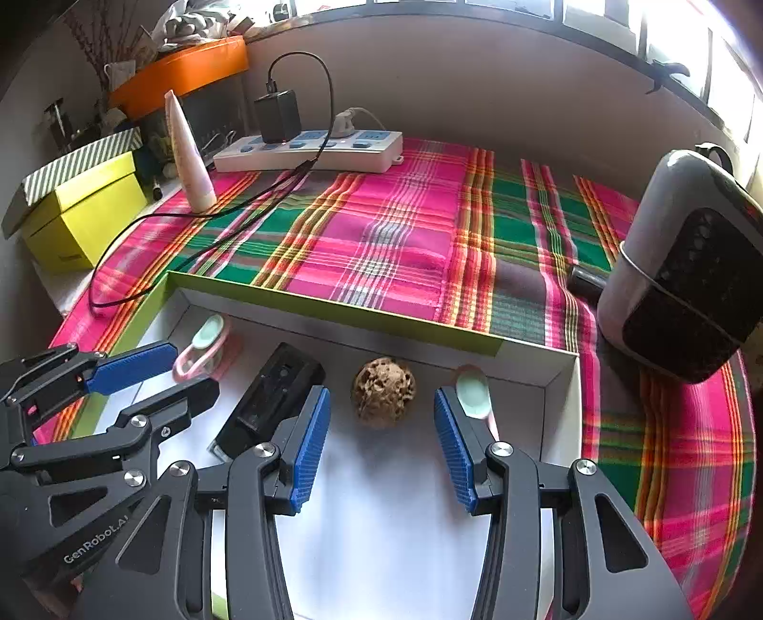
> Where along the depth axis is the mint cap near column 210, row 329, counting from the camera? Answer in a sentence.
The distance from the camera to the mint cap near column 210, row 329 is 141 mm.
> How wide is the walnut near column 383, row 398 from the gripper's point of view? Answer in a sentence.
Edge to edge, the walnut near column 383, row 398 spans 25 mm.
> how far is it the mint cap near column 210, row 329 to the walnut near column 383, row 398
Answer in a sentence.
Measured in 3D, the distance from the mint cap near column 210, row 329 to the walnut near column 383, row 398 is 101 mm.
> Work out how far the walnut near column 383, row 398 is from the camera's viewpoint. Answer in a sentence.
The distance between the lens and the walnut near column 383, row 398 is 111 mm.
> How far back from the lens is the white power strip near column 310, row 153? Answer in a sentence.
The z-distance from the camera to the white power strip near column 310, row 153 is 281 mm.
